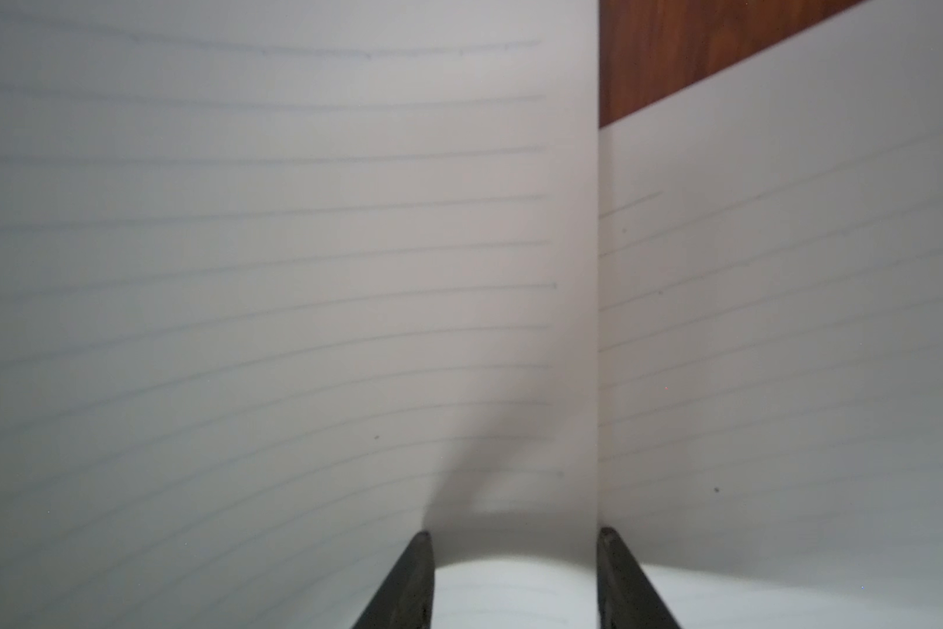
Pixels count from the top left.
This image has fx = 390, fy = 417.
The gripper tips — how far from the page at <850, 203>? -> 9.5 cm
For the fingertips to meet the notebook at <321, 338>, what sideways, vertical and forward/back shift is required? -> Left 4.4 cm, up 4.9 cm, forward 1.2 cm
